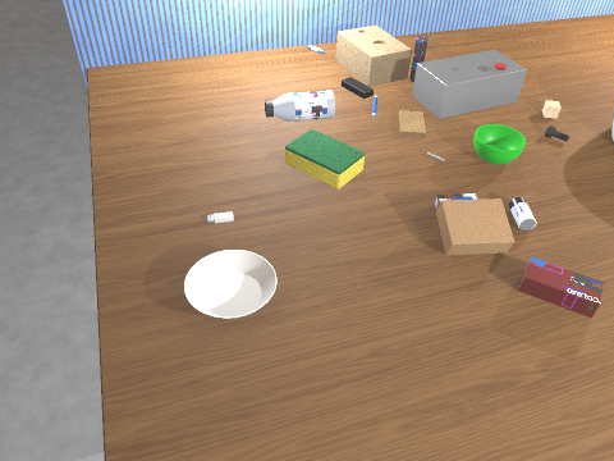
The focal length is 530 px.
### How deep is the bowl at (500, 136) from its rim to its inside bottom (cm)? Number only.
3.4

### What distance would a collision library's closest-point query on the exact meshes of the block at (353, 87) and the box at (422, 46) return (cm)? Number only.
10.9

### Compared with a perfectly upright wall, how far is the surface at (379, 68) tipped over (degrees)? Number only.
0

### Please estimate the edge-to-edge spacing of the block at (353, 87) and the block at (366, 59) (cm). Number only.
1.8

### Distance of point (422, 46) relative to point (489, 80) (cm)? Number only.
15.9

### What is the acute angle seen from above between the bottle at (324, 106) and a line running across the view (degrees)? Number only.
11

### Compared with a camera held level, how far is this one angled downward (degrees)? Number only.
42

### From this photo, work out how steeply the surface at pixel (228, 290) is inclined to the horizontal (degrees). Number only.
0

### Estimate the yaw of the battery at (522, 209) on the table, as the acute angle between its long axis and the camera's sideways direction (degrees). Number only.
89

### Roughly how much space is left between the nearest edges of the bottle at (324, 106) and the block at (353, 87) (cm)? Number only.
8.6

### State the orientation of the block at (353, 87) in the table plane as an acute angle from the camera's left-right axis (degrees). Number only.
51

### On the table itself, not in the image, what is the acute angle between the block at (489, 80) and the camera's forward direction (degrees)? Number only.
65

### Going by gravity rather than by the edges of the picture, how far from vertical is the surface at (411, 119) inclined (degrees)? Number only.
90

